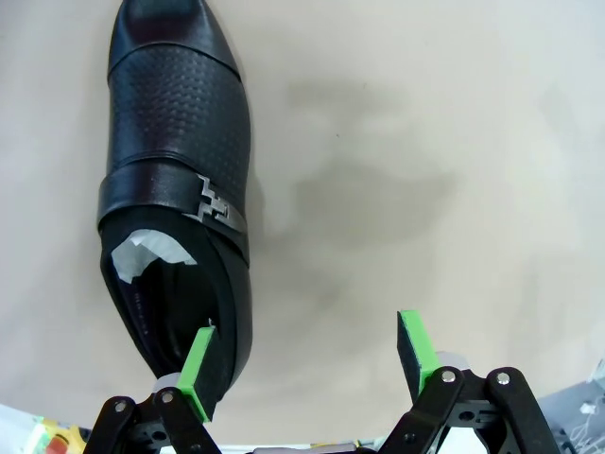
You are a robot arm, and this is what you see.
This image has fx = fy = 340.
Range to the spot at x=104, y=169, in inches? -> Estimated at 8.8 inches.
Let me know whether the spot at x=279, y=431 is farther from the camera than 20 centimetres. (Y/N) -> Y
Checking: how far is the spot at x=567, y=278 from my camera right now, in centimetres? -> It's roughly 27.7 centimetres from the lens.
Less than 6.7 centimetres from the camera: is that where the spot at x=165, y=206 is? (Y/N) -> N
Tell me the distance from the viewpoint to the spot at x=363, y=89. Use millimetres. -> The depth is 220 millimetres.
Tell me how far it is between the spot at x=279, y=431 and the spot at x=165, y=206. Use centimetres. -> Roughly 26.9 centimetres.
